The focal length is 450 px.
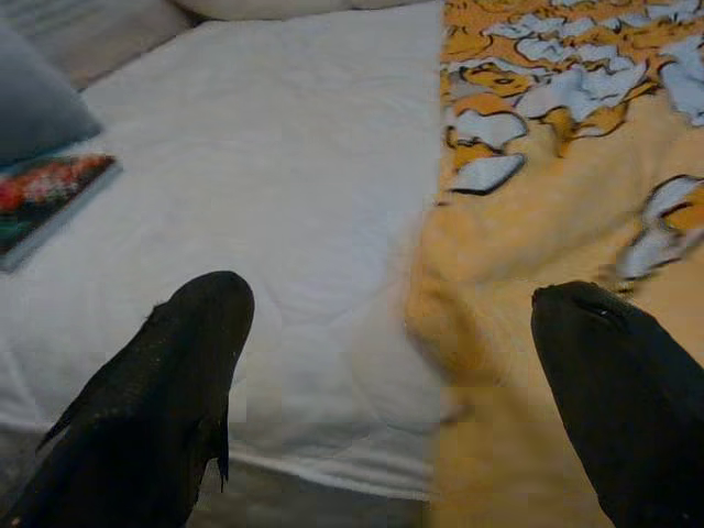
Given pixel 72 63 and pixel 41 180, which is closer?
pixel 41 180

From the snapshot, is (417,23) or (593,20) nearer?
(593,20)

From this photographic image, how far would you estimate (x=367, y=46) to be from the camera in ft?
2.842

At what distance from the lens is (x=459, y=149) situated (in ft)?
1.628

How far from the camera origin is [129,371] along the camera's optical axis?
0.063m

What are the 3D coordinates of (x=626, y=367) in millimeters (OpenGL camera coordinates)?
(41, -16, -69)

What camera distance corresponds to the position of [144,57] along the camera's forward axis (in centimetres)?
97.9

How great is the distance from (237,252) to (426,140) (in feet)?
0.902

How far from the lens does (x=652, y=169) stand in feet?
1.326

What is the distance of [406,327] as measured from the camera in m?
0.345

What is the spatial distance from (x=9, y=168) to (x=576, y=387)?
0.717m

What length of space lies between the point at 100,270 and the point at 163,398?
422 mm

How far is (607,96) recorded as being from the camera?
0.535 meters

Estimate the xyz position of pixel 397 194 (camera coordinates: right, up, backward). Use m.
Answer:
(0.039, 0.074, -0.464)

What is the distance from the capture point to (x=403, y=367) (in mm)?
334

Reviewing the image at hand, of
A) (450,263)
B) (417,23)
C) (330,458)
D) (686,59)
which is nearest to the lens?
(450,263)

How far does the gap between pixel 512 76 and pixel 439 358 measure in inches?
18.90

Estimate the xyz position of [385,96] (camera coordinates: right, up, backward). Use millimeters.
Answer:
(39, 257, -672)

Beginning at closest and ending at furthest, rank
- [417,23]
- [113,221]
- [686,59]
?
[113,221], [686,59], [417,23]

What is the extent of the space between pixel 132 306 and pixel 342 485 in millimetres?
234

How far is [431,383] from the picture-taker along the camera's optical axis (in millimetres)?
331

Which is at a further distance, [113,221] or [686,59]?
[686,59]

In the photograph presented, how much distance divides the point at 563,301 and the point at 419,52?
0.826 meters
